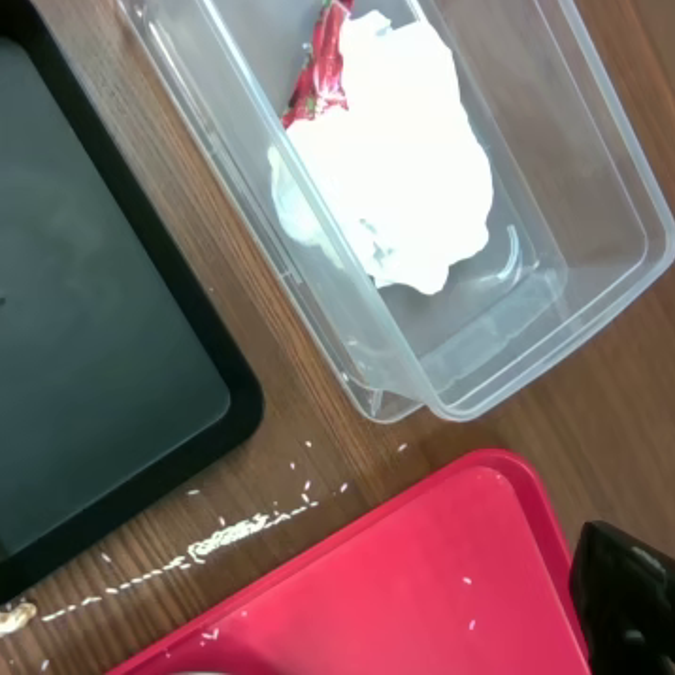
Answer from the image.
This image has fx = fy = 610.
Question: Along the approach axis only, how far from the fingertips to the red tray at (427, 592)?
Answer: 8.6 in.

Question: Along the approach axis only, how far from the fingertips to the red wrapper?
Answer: 12.5 in.

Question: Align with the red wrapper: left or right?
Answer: Right.

